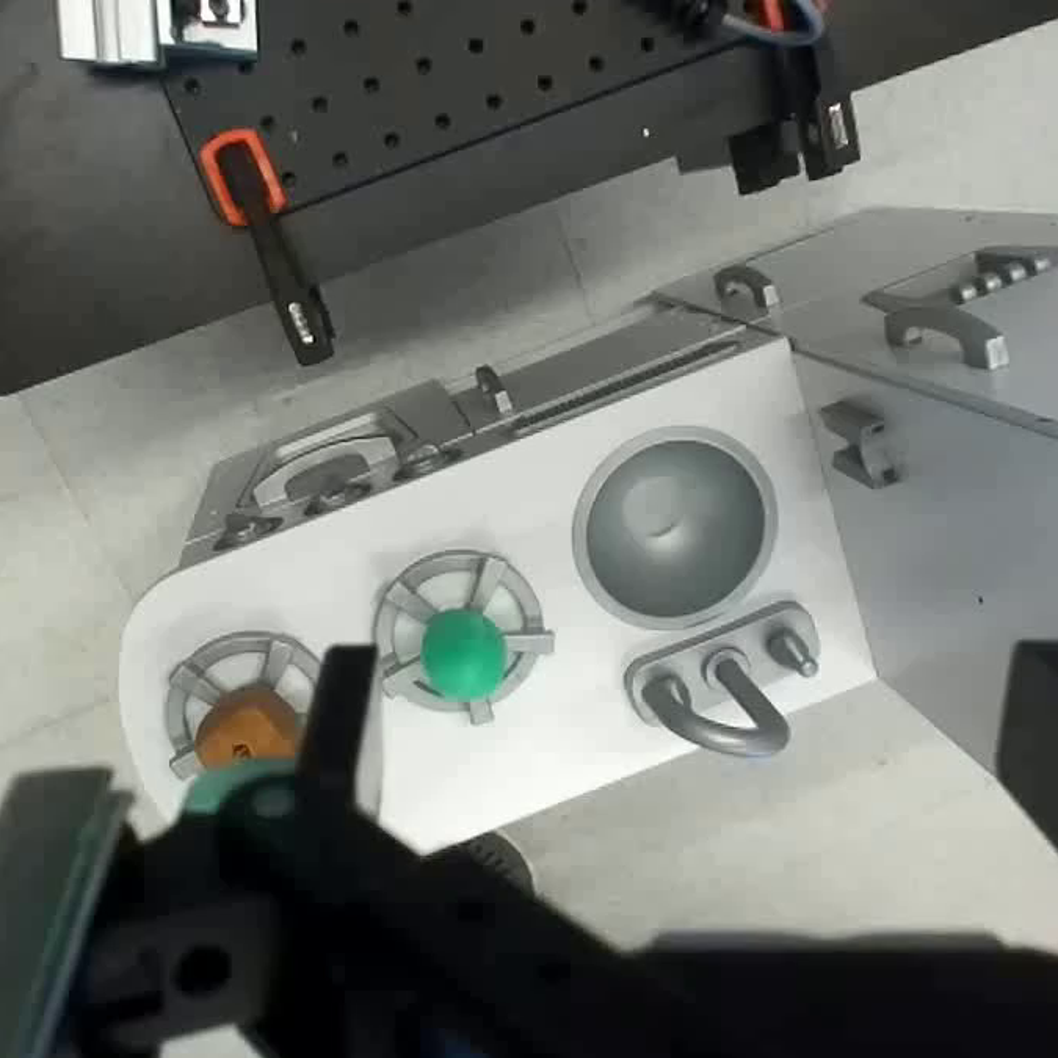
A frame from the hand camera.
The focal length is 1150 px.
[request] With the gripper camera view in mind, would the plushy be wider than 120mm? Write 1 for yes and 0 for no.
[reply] 0
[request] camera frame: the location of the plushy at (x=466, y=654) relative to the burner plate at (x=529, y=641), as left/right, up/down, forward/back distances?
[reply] left 48mm, down 7mm, back 38mm
